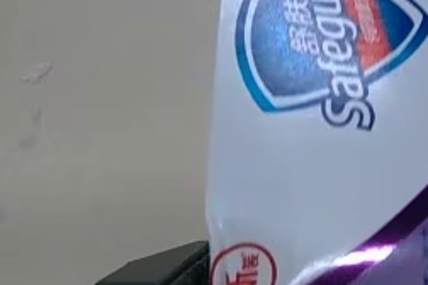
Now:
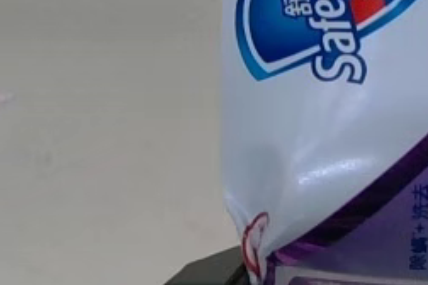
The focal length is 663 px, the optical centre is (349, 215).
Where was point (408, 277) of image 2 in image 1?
moved
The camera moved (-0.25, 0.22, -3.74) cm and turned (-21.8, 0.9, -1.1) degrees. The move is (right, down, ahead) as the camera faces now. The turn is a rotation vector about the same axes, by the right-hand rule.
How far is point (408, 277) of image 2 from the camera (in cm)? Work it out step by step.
Match in image 1: it moved, so can't triangulate
Depth ≈ 8.0 cm
